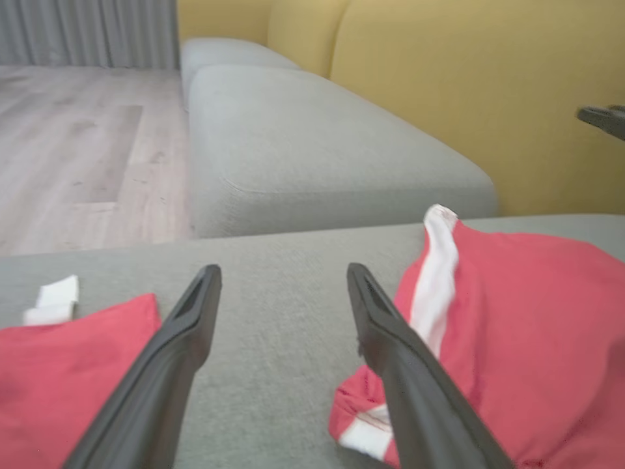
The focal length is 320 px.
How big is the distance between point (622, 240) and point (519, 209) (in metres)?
0.263

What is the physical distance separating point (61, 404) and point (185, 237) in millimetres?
778

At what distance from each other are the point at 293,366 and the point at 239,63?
1.456 meters

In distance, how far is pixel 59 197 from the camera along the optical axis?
3.107 ft

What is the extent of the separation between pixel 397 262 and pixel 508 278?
0.283 feet

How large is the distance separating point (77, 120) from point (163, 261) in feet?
5.828

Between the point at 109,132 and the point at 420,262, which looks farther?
the point at 109,132

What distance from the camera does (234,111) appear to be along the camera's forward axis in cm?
72.3

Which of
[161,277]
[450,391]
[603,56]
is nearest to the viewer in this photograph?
[450,391]

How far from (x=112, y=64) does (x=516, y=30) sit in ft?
10.598

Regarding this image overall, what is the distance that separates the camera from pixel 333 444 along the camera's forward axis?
15.4 cm

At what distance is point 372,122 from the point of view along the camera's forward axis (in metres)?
0.766

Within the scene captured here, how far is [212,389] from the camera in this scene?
168 mm

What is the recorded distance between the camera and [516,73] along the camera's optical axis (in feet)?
2.212

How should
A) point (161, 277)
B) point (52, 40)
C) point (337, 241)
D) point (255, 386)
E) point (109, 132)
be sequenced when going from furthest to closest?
point (52, 40), point (109, 132), point (337, 241), point (161, 277), point (255, 386)

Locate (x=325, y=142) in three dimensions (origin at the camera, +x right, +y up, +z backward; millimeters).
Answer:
(23, 170, -601)

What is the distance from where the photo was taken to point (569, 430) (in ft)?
0.427

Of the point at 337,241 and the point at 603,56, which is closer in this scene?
the point at 337,241

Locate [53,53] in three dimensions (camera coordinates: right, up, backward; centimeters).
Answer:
(-221.3, 156.4, -252.4)

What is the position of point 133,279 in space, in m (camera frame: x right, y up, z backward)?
(-0.142, -0.036, -0.241)

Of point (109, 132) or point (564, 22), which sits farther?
point (109, 132)

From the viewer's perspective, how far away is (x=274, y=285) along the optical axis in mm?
250

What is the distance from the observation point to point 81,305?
8.18 inches
